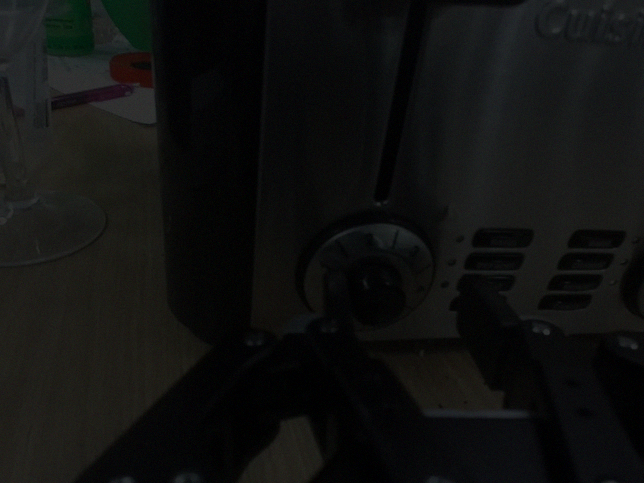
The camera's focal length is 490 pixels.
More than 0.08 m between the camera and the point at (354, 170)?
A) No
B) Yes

B

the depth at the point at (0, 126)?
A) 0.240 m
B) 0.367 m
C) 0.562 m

A

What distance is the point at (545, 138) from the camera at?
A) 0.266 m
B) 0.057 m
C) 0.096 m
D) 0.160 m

D

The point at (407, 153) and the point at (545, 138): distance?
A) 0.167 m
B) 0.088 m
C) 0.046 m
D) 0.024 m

C

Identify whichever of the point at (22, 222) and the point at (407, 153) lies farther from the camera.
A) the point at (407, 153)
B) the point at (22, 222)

B

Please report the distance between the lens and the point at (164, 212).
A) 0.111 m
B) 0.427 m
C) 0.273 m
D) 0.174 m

D

